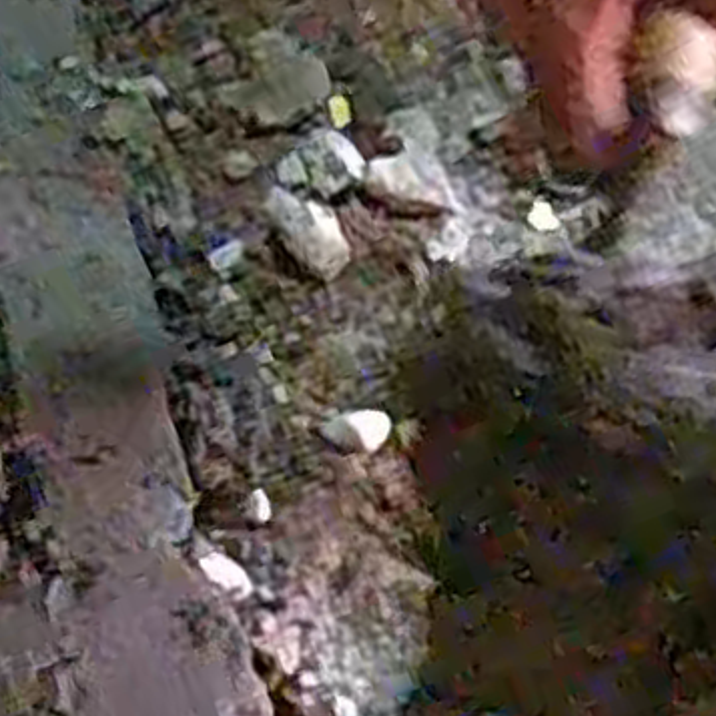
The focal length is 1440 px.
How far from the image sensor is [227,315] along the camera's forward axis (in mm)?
781

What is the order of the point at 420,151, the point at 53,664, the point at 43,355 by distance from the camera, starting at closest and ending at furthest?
the point at 53,664 < the point at 43,355 < the point at 420,151

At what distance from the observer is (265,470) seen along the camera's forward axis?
28.96 inches

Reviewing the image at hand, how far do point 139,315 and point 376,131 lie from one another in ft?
0.634

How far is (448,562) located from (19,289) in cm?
27.6

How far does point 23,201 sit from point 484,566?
0.334 m

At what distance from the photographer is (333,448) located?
0.744 m

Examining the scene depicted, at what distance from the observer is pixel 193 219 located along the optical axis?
2.666 feet

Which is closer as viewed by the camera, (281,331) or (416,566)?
(416,566)

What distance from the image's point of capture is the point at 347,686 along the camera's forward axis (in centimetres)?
66.5

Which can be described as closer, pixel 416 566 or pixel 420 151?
pixel 416 566

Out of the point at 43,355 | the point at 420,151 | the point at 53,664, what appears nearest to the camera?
the point at 53,664

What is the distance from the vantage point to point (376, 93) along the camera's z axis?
88.5cm

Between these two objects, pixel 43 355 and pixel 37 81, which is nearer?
pixel 43 355

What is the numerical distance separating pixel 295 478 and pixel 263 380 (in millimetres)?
60

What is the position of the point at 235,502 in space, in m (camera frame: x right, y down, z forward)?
(-0.062, 0.073, 0.723)

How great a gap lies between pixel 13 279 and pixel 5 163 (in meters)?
0.086

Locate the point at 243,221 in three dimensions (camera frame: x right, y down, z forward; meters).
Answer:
(-0.065, -0.076, 0.815)

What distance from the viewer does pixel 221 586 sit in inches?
27.20

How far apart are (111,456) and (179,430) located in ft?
0.126

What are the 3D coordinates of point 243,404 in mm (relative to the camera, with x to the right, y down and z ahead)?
(-60, 24, 752)

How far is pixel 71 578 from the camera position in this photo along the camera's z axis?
68.6 centimetres

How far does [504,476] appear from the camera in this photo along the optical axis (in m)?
0.728
